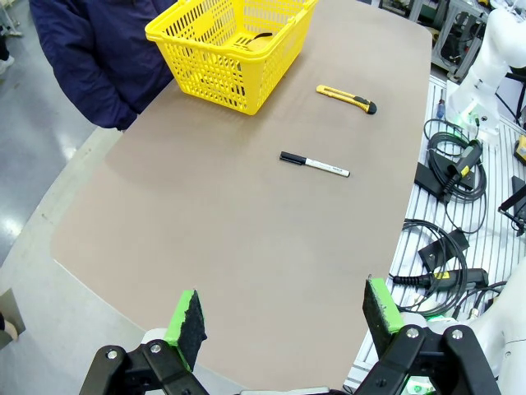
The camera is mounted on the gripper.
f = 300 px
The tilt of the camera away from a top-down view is 26 degrees.
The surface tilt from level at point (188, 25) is 79 degrees.
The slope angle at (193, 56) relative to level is 83 degrees.
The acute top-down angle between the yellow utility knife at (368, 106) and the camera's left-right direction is 28 degrees.
